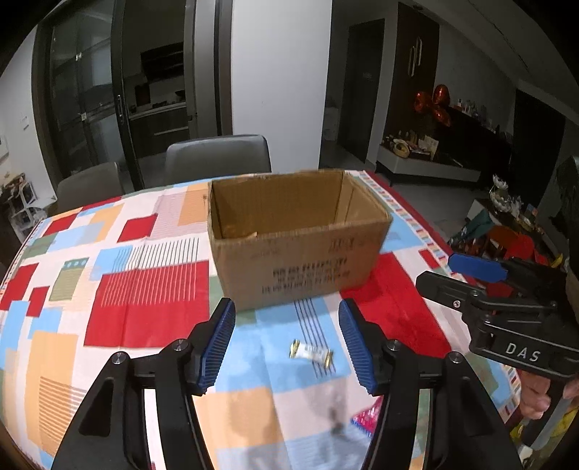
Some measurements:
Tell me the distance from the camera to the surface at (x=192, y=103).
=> About 123 cm.
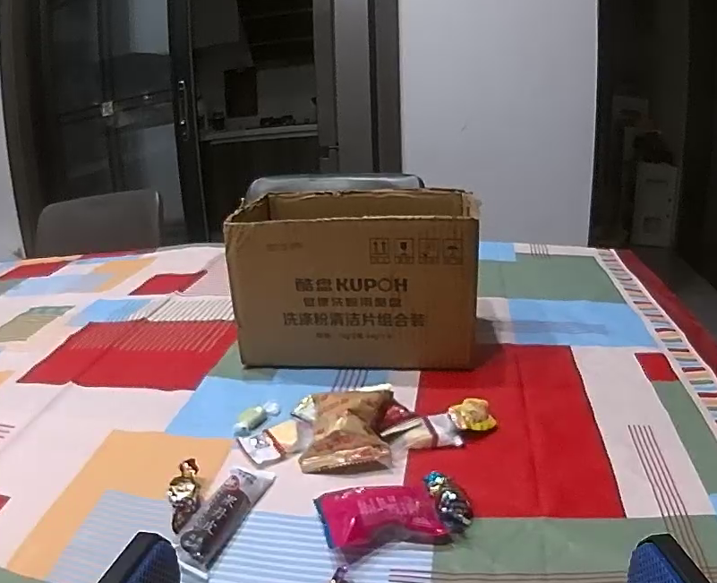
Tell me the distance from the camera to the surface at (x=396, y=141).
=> About 168 cm.
